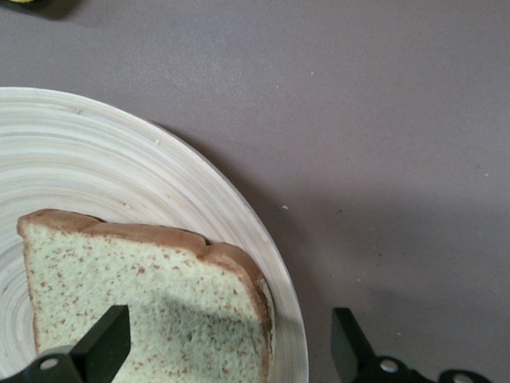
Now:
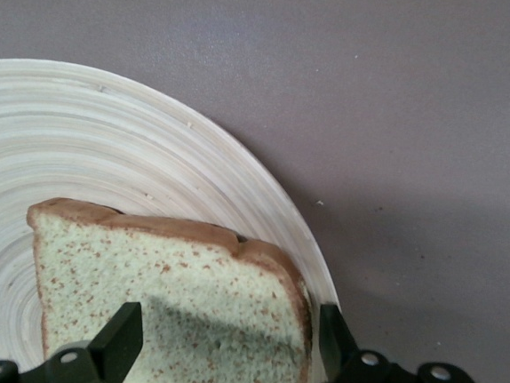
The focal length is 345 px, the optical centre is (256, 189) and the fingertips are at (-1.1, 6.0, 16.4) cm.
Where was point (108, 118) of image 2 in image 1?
[87, 137]
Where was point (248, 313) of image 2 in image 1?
[214, 308]
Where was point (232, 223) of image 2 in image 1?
[200, 228]
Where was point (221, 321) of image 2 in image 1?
[191, 316]
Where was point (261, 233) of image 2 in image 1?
[226, 236]
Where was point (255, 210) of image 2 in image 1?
[219, 216]
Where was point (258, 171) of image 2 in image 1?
[219, 182]
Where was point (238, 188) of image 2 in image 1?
[204, 197]
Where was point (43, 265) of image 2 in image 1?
[32, 270]
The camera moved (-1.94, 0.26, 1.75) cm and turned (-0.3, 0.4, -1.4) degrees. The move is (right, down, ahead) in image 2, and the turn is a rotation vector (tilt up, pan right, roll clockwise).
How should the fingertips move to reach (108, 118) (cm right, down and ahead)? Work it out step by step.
In image 1: (87, 137)
Lens distortion: small
Without the rotation = (87, 137) rotated by (0.3, -0.4, 1.4) degrees = (85, 131)
Disparity in x = 85 - 108 = -23 px
Pixels from centre = 85 - 256 = -171 px
Depth = (focal length * move right - pixels from centre * move ahead) / disparity = (345 * (-1.94) - (-171) * 1.75) / (-23) = (-669.3 - (-299.25)) / (-23) = -370.05 / (-23) = 16.1 cm
Right of the camera = (x - centre x) * depth / focal length = (108 - 256) * 16.1 / 345 = -6.9 cm
Down from the camera = (y - centre y) * depth / focal length = (118 - 189) * 16.1 / 345 = -3.3 cm
Offset = (right, down, depth) - fingertips = (-6.9, -3.3, 16.1) - (-1.1, 6.0, 16.4) = (-5.8, -9.3, -0.3) cm
Is that point where the fingertips would close? no
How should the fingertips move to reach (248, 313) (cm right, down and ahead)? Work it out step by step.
In image 1: (214, 308)
Lens distortion: small
Without the rotation = (214, 308) rotated by (0.3, -0.4, 1.4) degrees = (209, 305)
Disparity in x = 209 - 248 = -39 px
Pixels from centre = 209 - 256 = -47 px
Depth = (focal length * move right - pixels from centre * move ahead) / disparity = (345 * (-1.94) - (-47) * 1.75) / (-39) = (-669.3 - (-82.25)) / (-39) = -587.05 / (-39) = 15.1 cm
Right of the camera = (x - centre x) * depth / focal length = (248 - 256) * 15.1 / 345 = -0.4 cm
Down from the camera = (y - centre y) * depth / focal length = (313 - 189) * 15.1 / 345 = 5.4 cm
Offset = (right, down, depth) - fingertips = (-0.4, 5.4, 15.1) - (-1.1, 6.0, 16.4) = (0.7, -0.6, -1.3) cm
Is that point where the fingertips would close? yes
